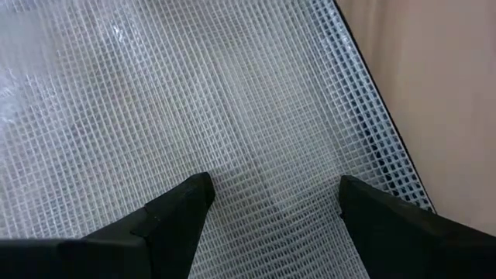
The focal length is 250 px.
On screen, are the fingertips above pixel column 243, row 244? Yes.
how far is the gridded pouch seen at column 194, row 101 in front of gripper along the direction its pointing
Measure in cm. The gridded pouch seen at column 194, row 101 is 1.4 cm ahead.
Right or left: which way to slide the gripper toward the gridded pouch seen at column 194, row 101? I'm going with left.
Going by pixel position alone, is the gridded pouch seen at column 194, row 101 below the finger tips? No.
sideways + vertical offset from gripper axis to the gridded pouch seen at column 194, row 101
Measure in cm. It's 3.5 cm left and 3.4 cm up.
